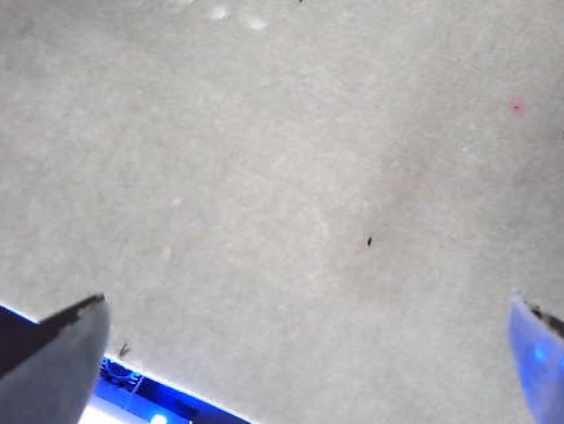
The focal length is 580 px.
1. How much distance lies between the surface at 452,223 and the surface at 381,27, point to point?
139 millimeters
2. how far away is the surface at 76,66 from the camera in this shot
380 millimeters
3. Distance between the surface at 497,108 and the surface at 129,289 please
265 millimeters
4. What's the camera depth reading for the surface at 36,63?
380 millimeters
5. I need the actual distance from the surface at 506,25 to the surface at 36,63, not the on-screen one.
310 millimeters
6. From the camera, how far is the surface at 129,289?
366 millimeters
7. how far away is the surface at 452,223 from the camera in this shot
371 millimeters
